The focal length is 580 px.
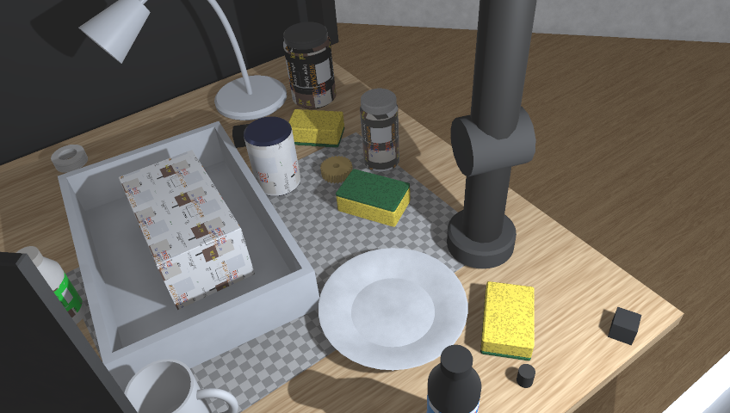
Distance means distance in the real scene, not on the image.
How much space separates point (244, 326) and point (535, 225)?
44.4cm

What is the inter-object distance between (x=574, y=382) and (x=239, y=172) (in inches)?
21.87

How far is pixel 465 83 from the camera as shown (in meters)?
2.86

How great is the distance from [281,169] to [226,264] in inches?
7.47

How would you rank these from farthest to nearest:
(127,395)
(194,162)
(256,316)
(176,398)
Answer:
(194,162), (256,316), (176,398), (127,395)

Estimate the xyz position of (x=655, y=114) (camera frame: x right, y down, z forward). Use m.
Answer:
(1.285, -0.405, 2.586)

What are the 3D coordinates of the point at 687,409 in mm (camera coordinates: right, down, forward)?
(281, 177, 509)

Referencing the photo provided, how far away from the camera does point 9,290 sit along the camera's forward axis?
0.28 meters

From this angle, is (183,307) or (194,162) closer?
(183,307)

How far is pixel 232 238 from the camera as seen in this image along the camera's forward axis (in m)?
0.76

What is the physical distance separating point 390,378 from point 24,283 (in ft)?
1.64

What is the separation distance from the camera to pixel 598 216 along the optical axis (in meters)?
2.16

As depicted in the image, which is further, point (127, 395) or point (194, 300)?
point (194, 300)

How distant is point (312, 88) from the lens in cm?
108.5

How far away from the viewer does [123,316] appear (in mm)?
787

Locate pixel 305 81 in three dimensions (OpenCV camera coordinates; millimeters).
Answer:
(-110, -230, 1076)

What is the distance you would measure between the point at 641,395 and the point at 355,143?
1200 mm

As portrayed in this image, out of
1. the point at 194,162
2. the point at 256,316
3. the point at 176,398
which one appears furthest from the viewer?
the point at 194,162

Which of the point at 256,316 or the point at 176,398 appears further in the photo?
the point at 256,316

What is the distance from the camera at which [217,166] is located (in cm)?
100.6

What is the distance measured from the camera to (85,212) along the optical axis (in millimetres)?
941

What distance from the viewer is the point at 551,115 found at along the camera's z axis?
8.620ft

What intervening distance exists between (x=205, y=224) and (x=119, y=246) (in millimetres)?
200
